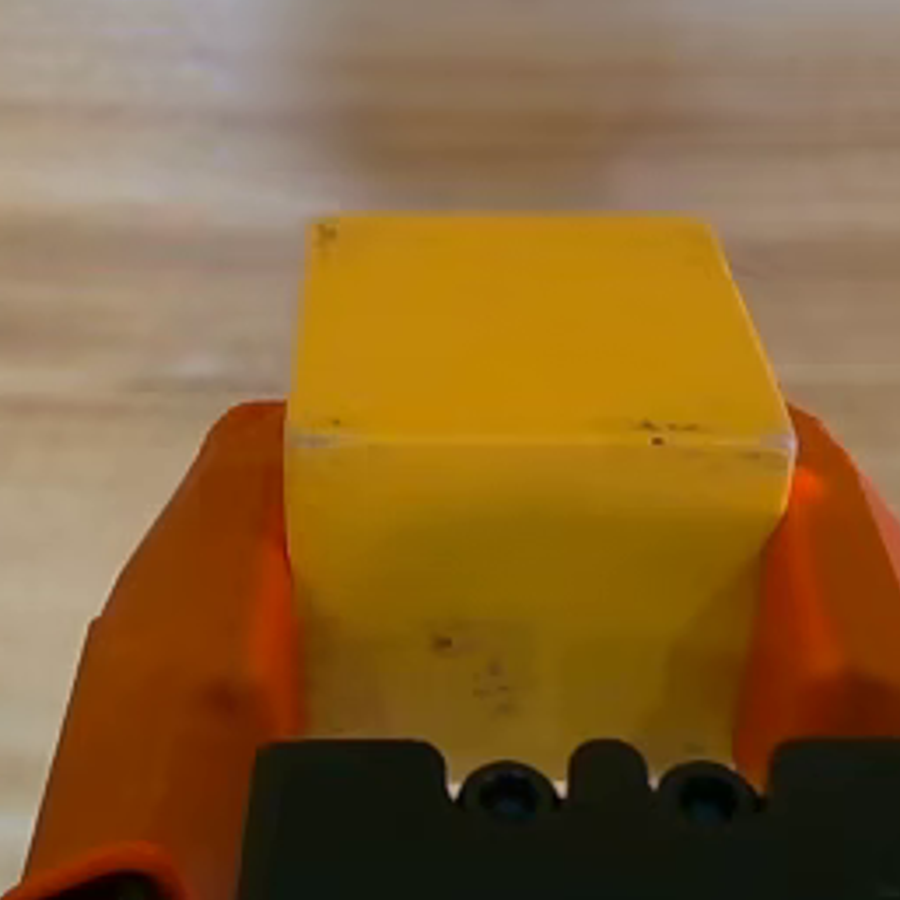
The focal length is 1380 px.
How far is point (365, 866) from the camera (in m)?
0.07
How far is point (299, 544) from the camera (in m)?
0.12
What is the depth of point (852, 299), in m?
0.19
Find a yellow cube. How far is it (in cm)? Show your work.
Pixel: (541, 439)
Edges: (288, 495), (786, 495)
Size in pixels = 786 - 288 = 498 px
Actual size: about 4.1 cm
Distance from the camera = focal length * actual size / size in pixels = 1380 * 4.1 / 498 = 11.4 cm
